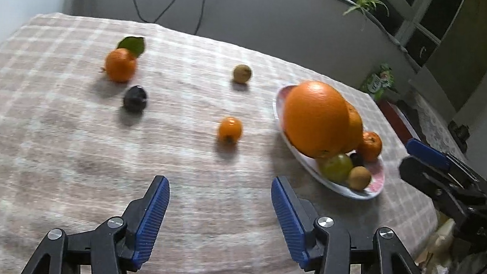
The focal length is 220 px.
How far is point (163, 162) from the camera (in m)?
0.17
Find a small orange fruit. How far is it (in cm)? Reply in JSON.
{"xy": [230, 130], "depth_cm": 20.3}
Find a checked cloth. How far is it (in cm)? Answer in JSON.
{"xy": [48, 154], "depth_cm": 13.4}
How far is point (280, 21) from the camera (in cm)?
62.9
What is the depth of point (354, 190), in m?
0.19
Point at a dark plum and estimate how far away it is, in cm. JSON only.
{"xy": [135, 98], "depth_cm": 19.2}
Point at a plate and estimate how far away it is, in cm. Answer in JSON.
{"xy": [342, 189], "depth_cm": 18.1}
